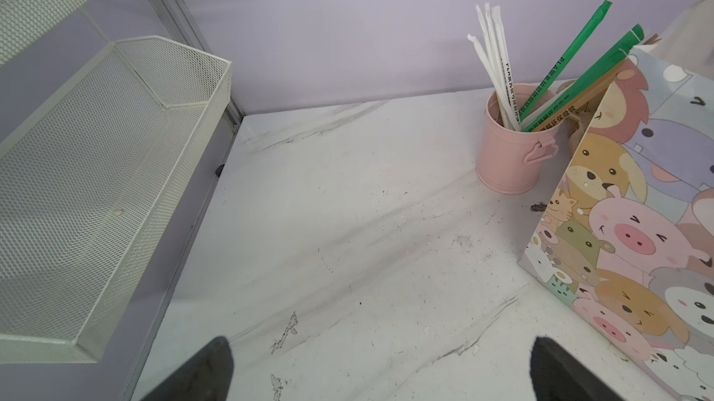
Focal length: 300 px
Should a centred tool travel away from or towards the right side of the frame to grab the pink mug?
towards
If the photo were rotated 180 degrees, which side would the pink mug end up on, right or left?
left
